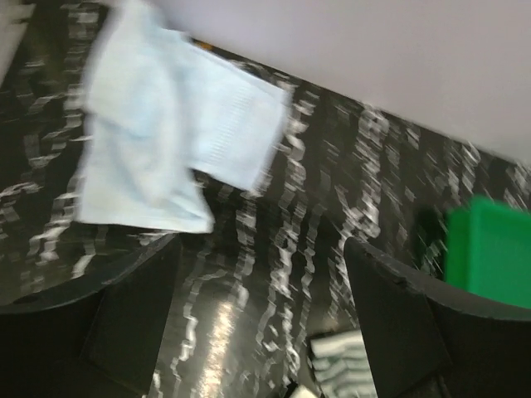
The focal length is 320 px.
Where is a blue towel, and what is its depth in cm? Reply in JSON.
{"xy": [172, 109], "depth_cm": 35.9}
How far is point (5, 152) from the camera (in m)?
0.367
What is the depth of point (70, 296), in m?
0.073
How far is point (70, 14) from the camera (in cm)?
41.1
